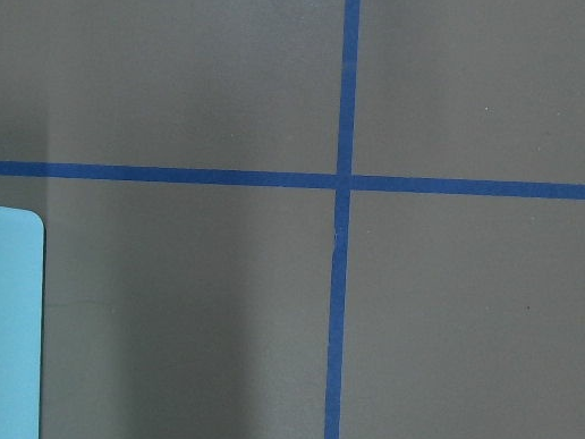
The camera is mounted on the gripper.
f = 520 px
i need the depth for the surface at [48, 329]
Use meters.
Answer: 0.365 m
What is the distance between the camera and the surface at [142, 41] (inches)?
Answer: 14.1 in
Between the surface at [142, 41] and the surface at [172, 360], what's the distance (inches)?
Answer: 8.9 in
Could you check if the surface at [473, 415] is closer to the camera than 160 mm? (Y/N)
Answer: N
